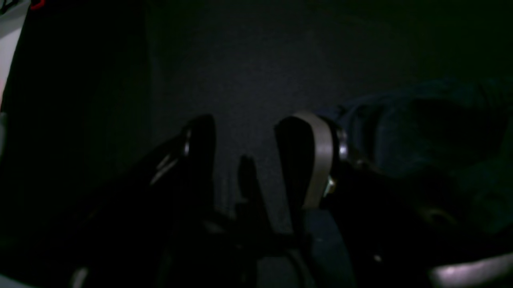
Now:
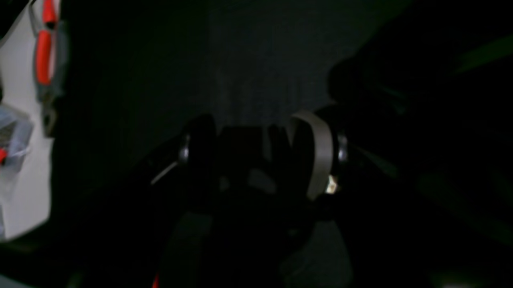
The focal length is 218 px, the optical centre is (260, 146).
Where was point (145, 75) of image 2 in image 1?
[79, 165]
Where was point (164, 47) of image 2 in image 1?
[103, 138]
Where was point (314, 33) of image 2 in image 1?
[243, 135]
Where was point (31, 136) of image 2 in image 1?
out of view
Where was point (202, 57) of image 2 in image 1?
[143, 150]
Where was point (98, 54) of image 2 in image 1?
[26, 140]
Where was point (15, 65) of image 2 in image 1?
out of view
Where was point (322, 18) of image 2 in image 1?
[250, 123]
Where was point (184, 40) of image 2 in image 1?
[125, 133]
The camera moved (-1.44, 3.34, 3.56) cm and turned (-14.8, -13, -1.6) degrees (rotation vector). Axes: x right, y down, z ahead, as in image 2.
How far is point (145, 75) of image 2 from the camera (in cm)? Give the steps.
Same point in image 1: (79, 165)
Lens distortion: small
Without the rotation = (79, 165) rotated by (14.8, 13, 1.6) degrees = (149, 106)
Disparity in y = 106 - 75 = 31 px
Pixels from centre = 106 - 146 = -40 px
Depth = (focal length · move down - pixels from centre · move ahead) / disparity = (218 · 3.34 - (-40) · 3.56) / 31 = (728.12 - (-142.4)) / 31 = 870.52 / 31 = 28.1 cm
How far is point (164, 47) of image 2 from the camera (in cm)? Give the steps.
Same point in image 1: (103, 138)
Lens distortion: small
Without the rotation = (103, 138) rotated by (14.8, 13, 1.6) degrees = (165, 81)
Disparity in y = 81 - 47 = 34 px
Pixels from centre = 81 - 146 = -65 px
Depth = (focal length · move down - pixels from centre · move ahead) / disparity = (218 · 3.34 - (-65) · 3.56) / 34 = (728.12 - (-231.4)) / 34 = 959.52 / 34 = 28.2 cm
